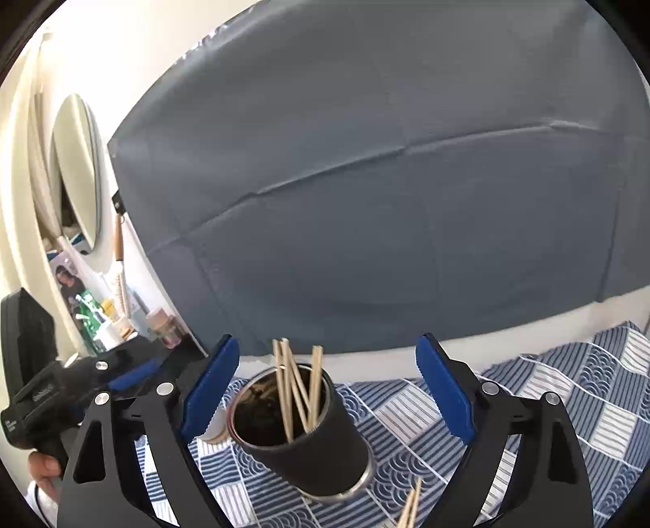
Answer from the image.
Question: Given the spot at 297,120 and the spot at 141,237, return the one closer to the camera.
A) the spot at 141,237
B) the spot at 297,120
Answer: B)

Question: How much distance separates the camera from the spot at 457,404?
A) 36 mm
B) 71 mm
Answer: B)

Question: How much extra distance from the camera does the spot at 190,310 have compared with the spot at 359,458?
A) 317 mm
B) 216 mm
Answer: A)

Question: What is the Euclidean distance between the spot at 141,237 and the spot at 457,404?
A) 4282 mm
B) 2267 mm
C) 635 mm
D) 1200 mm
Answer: C)

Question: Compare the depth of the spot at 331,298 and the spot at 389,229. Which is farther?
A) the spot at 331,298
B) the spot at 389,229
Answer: A)

